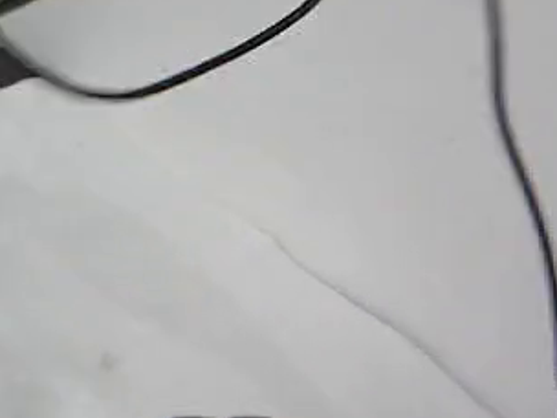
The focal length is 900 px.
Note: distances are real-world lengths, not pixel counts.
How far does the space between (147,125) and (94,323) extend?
1.071 ft

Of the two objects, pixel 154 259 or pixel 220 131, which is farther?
pixel 220 131

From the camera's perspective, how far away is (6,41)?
35.53 inches

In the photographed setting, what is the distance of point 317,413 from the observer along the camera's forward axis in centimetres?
65.4

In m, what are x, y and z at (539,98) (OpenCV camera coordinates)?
(0.201, -0.086, 0.726)

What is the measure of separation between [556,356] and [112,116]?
0.46 metres

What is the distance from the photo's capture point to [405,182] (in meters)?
0.79

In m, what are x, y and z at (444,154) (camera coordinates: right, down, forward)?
(0.137, -0.045, 0.771)

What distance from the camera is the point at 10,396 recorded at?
0.49 m

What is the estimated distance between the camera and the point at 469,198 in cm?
77.2

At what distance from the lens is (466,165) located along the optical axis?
76.6 cm

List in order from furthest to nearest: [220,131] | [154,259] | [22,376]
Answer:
[220,131]
[154,259]
[22,376]

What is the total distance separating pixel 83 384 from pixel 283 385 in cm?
17.5

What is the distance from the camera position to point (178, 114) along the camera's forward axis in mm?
864

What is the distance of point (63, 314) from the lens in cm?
58.4

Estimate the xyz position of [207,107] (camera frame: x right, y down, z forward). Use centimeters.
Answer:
(-6.6, -9.6, 85.0)

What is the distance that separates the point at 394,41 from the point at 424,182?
121 millimetres

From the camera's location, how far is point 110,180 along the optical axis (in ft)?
2.61

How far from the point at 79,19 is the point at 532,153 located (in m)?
0.44

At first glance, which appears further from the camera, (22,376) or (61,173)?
(61,173)

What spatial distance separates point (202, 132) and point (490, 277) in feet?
0.96

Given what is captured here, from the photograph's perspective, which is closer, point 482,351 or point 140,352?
point 140,352

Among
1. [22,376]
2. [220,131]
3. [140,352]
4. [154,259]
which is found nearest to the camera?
[22,376]
